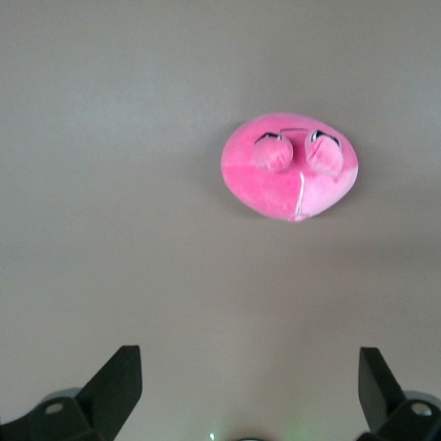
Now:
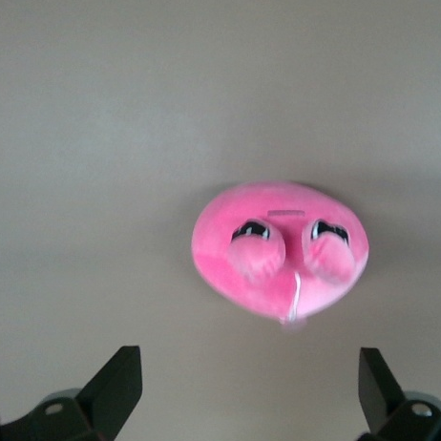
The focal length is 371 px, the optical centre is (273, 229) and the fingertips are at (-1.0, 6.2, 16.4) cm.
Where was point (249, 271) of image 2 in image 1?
[267, 162]
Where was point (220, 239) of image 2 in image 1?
[244, 151]
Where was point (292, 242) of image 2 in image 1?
[298, 150]
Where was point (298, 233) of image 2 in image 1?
[302, 142]
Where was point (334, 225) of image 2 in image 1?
[329, 134]
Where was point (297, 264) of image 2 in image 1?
[301, 166]
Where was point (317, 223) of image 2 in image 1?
[316, 132]
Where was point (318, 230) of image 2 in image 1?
[316, 135]
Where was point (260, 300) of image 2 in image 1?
[274, 199]
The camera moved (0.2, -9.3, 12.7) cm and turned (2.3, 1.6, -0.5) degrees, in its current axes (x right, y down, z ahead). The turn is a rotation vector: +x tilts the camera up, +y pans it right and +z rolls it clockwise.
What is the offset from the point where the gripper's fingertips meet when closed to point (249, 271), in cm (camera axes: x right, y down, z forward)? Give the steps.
Same point in image 1: (267, 162)
Lens distortion: small
Corrected for the turn = (267, 162) rotated by (-2.3, -1.6, 0.5) degrees = (257, 177)
Parallax in y = 177 - 271 = -94 px
Pixels from centre = 177 - 229 = -52 px
Depth = (focal length · move down - pixels from centre · move ahead) / parallax = (371 · (-9.3) - (-52) · 12.7) / (-94) = (-3450.3 - (-660.4)) / (-94) = -2789.9 / (-94) = 29.7 cm
Right of the camera = (x - centre x) · depth / focal length = (249 - 273) · 29.7 / 371 = -1.9 cm
Down from the camera = (y - centre y) · depth / focal length = (271 - 229) · 29.7 / 371 = 3.4 cm
From the fingertips = (right, down, depth) - fingertips = (-1.9, 3.4, 29.7) - (-1.0, 6.2, 16.4) = (-0.9, -2.8, 13.3) cm
Between the fingers? no
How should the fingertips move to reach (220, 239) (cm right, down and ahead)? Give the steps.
Same point in image 1: (244, 151)
Lens distortion: small
Corrected for the turn = (244, 151) rotated by (-2.3, -1.6, 0.5) degrees = (234, 166)
Parallax in y = 166 - 239 = -73 px
Pixels from centre = 166 - 229 = -63 px
Depth = (focal length · move down - pixels from centre · move ahead) / parallax = (371 · (-9.3) - (-63) · 12.7) / (-73) = (-3450.3 - (-800.1)) / (-73) = -2650.2 / (-73) = 36.3 cm
Right of the camera = (x - centre x) · depth / focal length = (220 - 273) · 36.3 / 371 = -5.2 cm
Down from the camera = (y - centre y) · depth / focal length = (239 - 229) · 36.3 / 371 = 1.0 cm
From the fingertips = (right, down, depth) - fingertips = (-5.2, 1.0, 36.3) - (-1.0, 6.2, 16.4) = (-4.2, -5.2, 19.9) cm
Between the fingers? no
